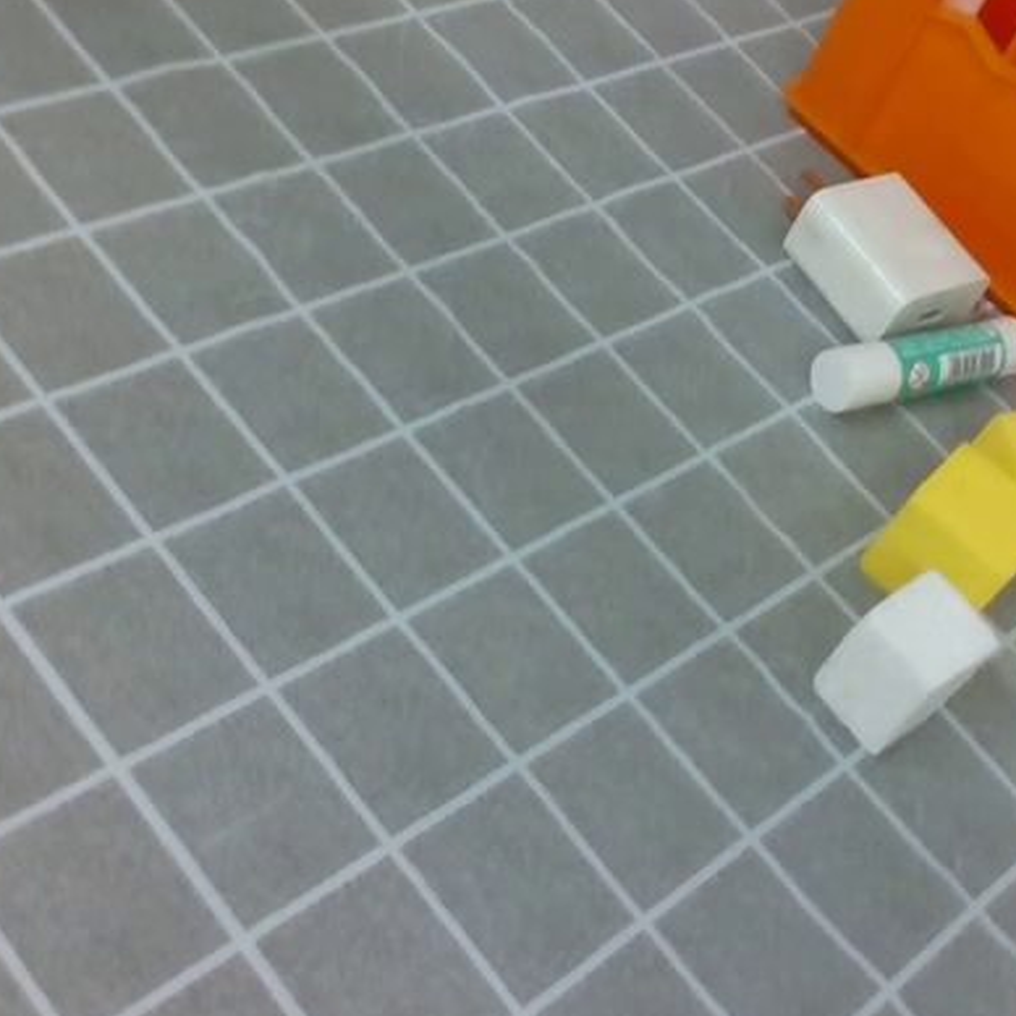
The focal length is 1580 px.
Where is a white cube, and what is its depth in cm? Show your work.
Position in the image: (923, 645)
Opposite edges: (842, 719), (966, 602)
Size in the image = √((966 - 842)² + (719 - 602)²) = 170 px
Actual size ≈ 4.5 cm
Depth = focal length · actual size / size in the image = 1580 · 4.5 / 170 = 41.8 cm
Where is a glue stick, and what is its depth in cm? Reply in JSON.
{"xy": [852, 378], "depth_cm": 49.2}
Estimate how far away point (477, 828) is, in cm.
37.0
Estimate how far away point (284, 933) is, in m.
0.34
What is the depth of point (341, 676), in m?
0.38
